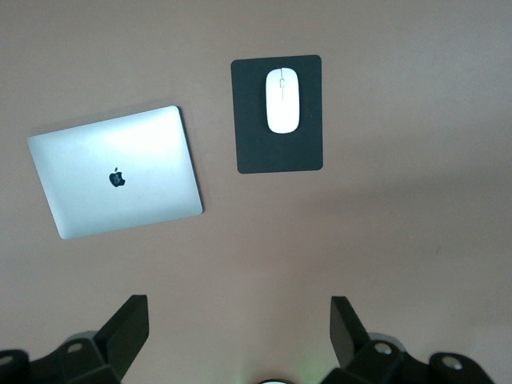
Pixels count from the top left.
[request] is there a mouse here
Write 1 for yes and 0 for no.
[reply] 1
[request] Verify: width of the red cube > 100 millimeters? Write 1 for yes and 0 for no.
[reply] I can't find the red cube in this picture.
